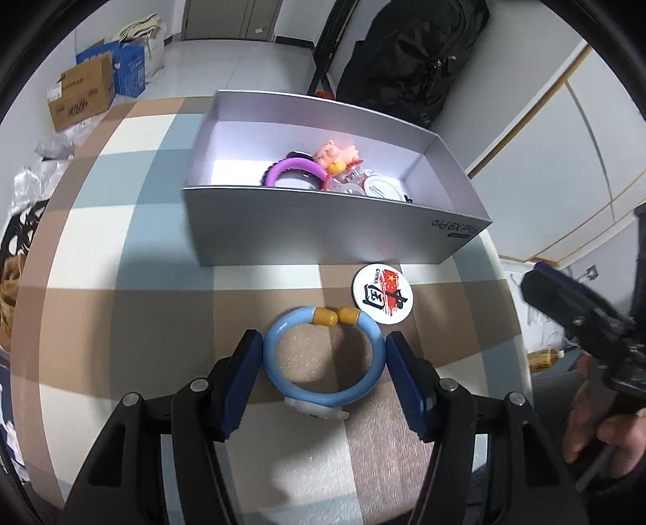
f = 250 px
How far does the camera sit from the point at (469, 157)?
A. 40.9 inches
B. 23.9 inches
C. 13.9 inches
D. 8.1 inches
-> C
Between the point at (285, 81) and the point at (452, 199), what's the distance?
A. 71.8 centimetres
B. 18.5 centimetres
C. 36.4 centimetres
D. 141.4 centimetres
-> D
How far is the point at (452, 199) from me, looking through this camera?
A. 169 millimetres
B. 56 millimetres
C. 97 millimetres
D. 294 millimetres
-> A
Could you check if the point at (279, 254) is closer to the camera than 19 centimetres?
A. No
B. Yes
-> B
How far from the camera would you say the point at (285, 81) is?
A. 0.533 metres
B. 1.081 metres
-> B
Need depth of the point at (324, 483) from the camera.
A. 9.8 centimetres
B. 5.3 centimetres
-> A
